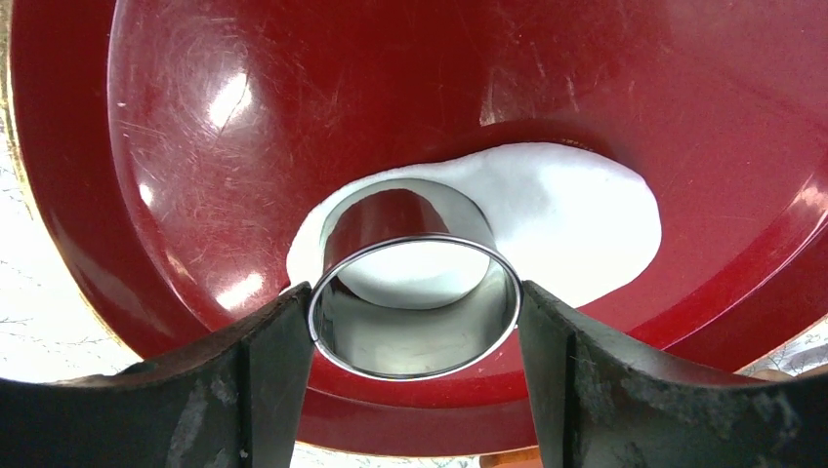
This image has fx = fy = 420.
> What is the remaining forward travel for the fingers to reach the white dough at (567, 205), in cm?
1.6 cm
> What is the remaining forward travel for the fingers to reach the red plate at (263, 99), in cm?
2.7 cm
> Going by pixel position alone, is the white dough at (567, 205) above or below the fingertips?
above
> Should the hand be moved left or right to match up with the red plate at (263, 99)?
left
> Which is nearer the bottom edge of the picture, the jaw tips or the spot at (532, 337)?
the spot at (532, 337)
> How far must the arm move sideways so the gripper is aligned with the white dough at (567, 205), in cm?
right: 5.0 cm
